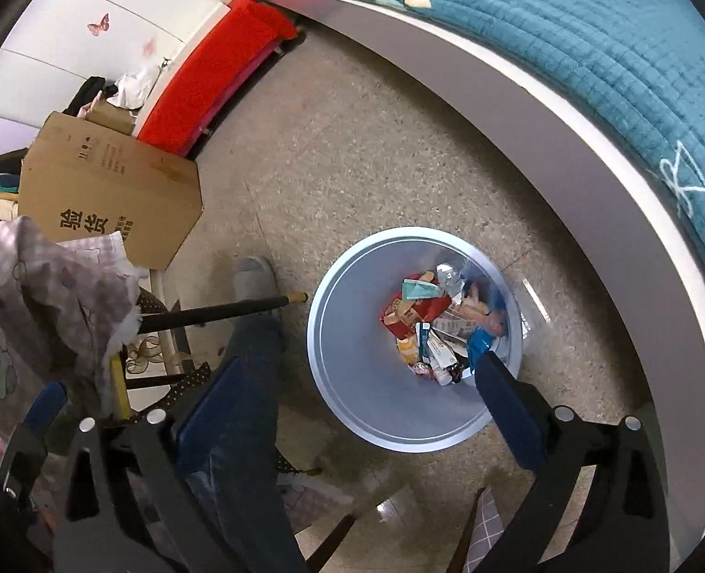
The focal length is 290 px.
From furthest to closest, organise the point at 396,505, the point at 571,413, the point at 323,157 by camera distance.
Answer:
1. the point at 323,157
2. the point at 396,505
3. the point at 571,413

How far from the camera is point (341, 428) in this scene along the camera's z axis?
625mm

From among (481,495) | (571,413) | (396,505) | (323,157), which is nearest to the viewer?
(571,413)

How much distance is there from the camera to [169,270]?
1.16 metres

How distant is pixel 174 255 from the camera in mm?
1121

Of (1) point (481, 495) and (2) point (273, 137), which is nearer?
(1) point (481, 495)

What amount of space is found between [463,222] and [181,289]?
1.11 m

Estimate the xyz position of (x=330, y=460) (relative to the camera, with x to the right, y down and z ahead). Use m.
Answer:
(-0.059, 0.449, 0.635)

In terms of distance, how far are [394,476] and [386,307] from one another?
415mm

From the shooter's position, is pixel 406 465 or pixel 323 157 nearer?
pixel 406 465

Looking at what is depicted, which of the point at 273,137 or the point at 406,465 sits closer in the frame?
the point at 406,465

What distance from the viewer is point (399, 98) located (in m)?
0.61

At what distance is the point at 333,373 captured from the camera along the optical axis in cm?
35.6

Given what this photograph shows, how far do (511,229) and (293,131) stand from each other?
703 mm

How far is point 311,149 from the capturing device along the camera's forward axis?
0.74 m

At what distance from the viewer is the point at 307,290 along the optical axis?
0.70 meters

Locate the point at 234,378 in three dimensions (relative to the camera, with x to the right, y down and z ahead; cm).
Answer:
(-4.6, 3.6, 10.0)

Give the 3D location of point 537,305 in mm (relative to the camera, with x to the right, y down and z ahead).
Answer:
(332, 37, 436)

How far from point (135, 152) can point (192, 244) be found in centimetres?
48.5

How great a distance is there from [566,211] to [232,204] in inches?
38.23

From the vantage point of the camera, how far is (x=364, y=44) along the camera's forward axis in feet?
1.12

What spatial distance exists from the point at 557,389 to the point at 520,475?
19.7 cm

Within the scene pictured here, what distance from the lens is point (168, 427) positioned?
0.209ft
